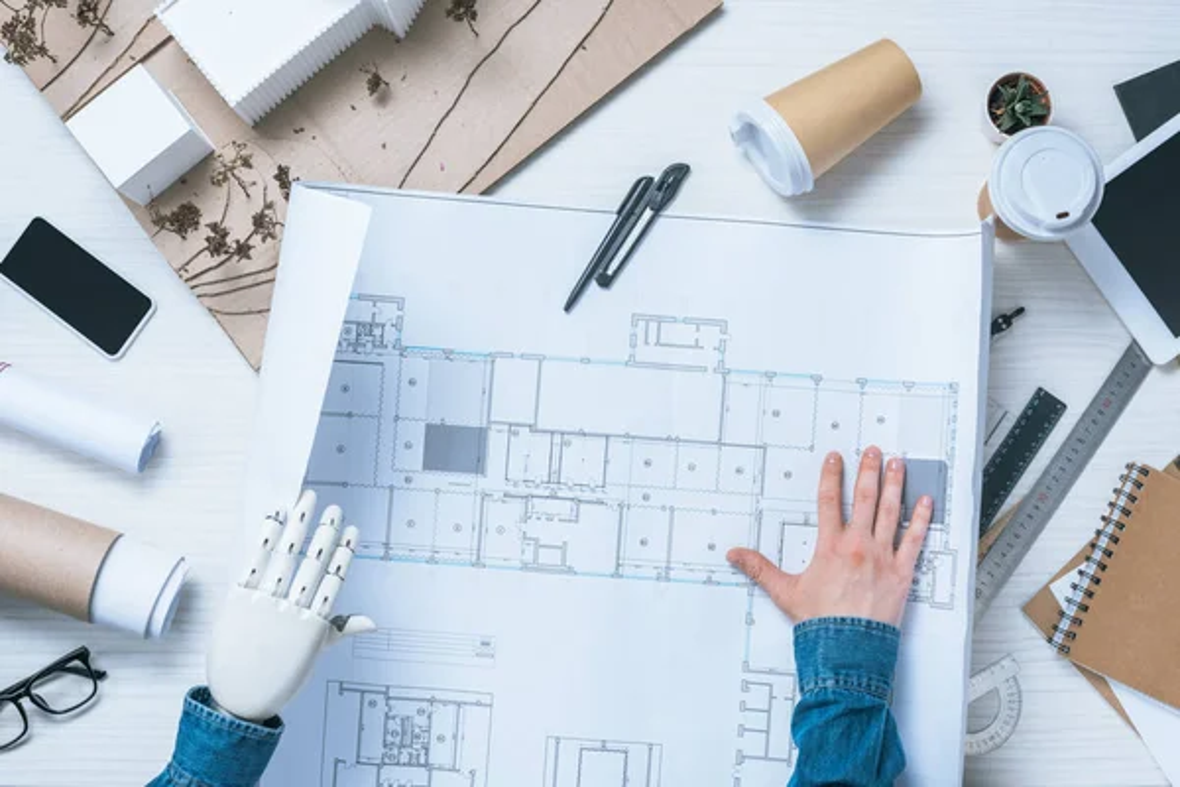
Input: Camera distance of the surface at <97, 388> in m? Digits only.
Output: 1.56
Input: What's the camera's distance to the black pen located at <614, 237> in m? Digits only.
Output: 1.54
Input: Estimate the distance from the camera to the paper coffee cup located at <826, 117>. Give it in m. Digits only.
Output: 1.51
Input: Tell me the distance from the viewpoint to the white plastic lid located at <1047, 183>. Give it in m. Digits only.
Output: 1.50
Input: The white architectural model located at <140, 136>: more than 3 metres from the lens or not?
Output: no
